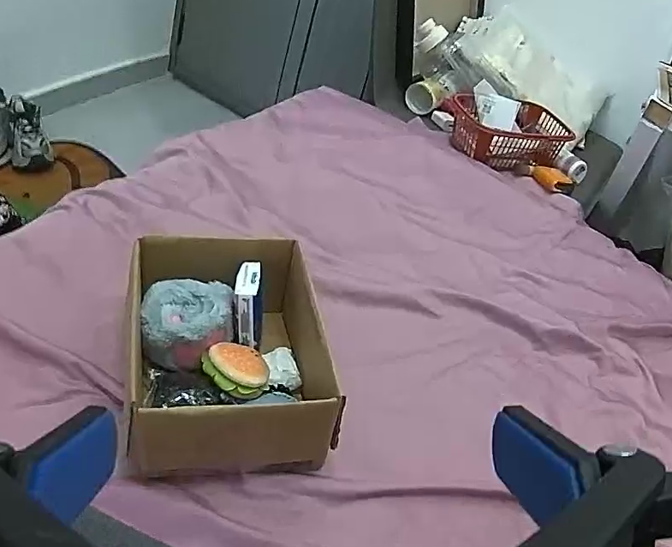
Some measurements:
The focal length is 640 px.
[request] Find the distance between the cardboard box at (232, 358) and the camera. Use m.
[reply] 0.52m
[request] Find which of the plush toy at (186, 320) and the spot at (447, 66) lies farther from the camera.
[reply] the spot at (447, 66)
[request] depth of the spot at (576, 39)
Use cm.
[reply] 125cm
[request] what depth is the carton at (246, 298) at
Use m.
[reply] 0.55m
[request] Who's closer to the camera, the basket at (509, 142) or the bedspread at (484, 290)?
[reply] the bedspread
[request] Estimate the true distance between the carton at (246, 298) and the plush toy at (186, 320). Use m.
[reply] 0.06m
